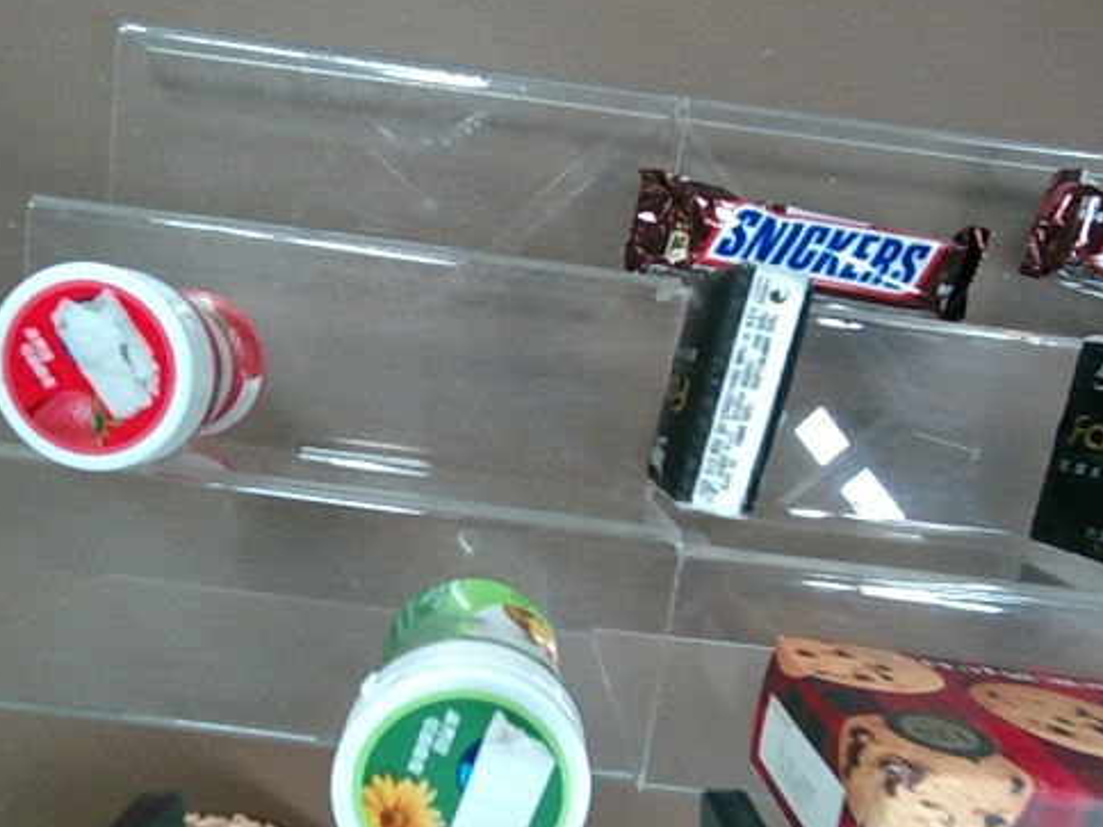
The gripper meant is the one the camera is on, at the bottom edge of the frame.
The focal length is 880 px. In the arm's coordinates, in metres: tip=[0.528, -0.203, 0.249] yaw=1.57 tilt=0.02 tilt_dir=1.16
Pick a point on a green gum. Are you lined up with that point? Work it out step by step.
Green gum: pixel (463, 762)
Where the gripper would land: (453, 740)
Offset right in the image: about 0.002 m
Offset up in the image: about -0.005 m
Image right, in the arm's axes = (cos(yaw), sin(yaw)) = (cos(1.57), sin(1.57)) = (0.001, 1.000)
Image up, in the arm's axes = (-sin(yaw), cos(yaw)) = (-1.000, 0.001)
Move = offset right * image right + offset up * image up = 0.002 * (0.001, 1.000) + (-0.005) * (-1.000, 0.001) = (0.005, 0.002) m
Target = tip + move = (0.528, -0.203) + (0.005, 0.002) = (0.533, -0.201) m
Distance to move = sqrt(0.005^2 + 0.002^2) = 0.005 m
Lined up (within 0.02 m)? 0.005 < 0.02, so yes
